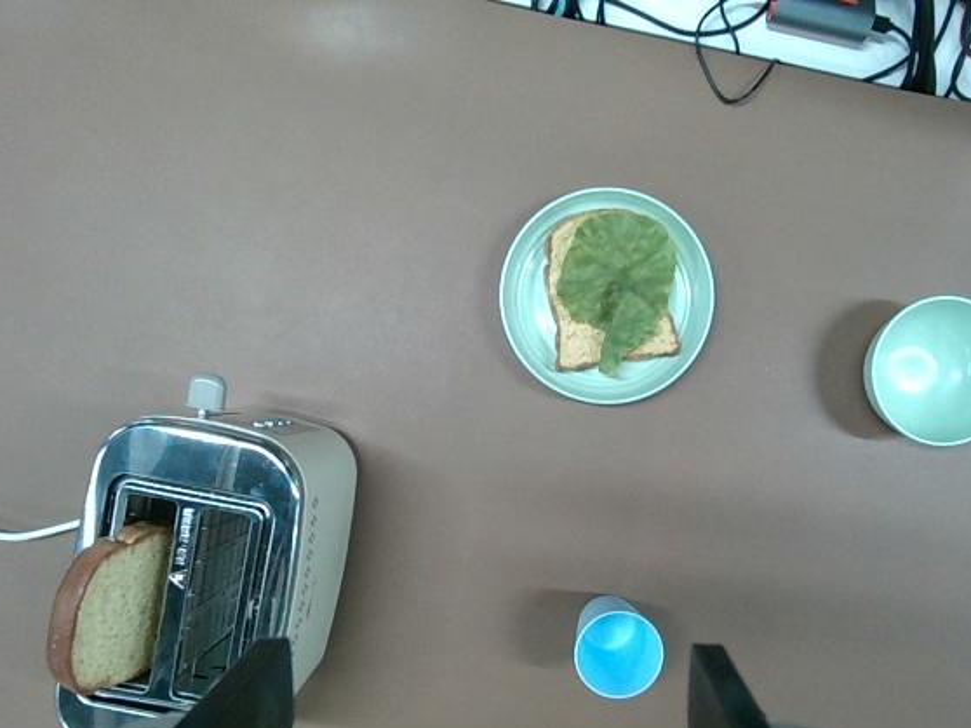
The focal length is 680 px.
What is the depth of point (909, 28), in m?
0.651
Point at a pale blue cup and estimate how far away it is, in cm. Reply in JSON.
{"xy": [620, 648], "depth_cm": 63.3}
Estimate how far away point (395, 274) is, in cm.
64.6
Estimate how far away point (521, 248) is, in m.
0.632
